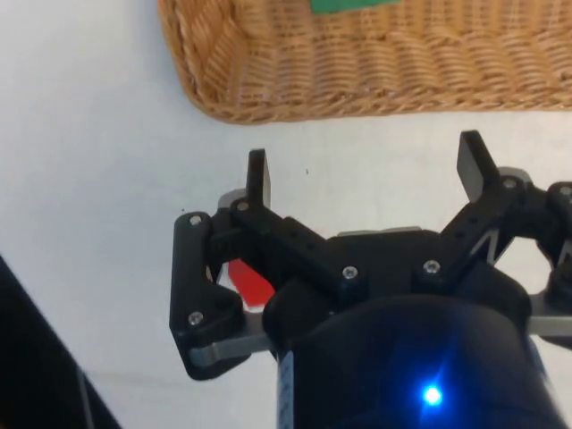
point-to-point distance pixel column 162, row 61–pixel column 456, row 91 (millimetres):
200
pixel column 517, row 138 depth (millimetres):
432
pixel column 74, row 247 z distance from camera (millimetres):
497
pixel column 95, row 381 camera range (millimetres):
640
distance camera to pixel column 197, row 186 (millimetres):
455
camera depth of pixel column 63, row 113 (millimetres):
408
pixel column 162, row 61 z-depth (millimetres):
383
